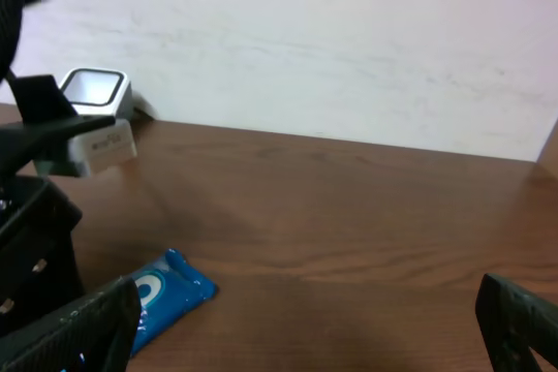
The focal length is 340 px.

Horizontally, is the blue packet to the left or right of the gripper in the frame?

left

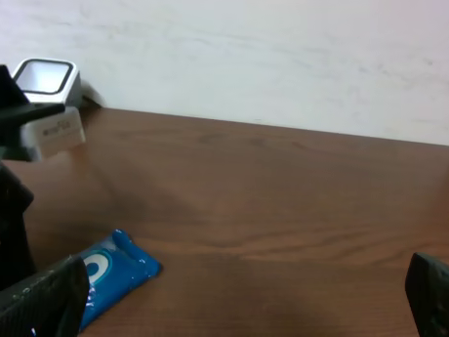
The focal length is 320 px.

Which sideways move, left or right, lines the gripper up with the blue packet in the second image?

left

